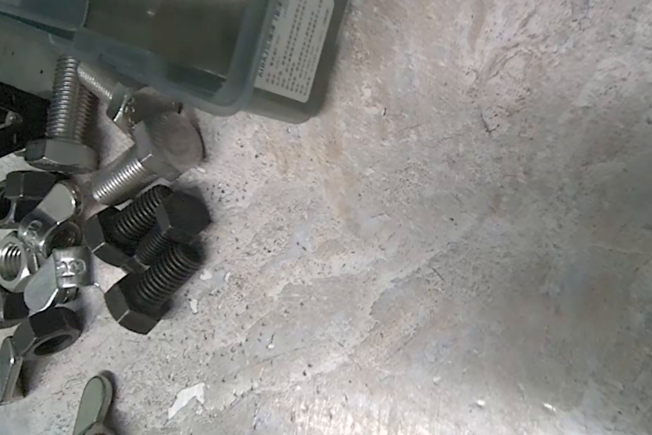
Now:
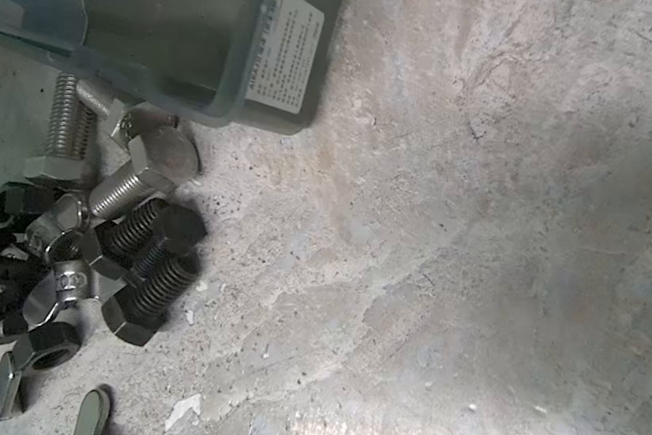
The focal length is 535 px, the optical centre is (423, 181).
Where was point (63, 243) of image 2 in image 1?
[59, 232]
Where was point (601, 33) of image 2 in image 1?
[619, 26]
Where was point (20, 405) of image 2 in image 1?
[22, 389]
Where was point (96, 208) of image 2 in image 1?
[98, 194]
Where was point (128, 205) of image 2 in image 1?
[131, 191]
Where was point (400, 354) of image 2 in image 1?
[408, 348]
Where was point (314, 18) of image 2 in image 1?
[324, 4]
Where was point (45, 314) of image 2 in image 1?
[45, 300]
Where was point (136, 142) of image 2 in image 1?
[140, 127]
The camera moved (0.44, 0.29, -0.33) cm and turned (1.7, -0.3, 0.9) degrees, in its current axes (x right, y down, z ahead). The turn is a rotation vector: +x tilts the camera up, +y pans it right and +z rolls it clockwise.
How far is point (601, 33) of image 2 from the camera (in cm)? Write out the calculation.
Match in image 1: (619, 26)
Lens distortion: small, but non-square pixels can throw off triangulation
Depth by eye ≈ 16.5 cm
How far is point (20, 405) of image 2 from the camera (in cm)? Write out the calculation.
Match in image 1: (22, 389)
Lens distortion: small, but non-square pixels can throw off triangulation
Depth by eye ≈ 24.9 cm
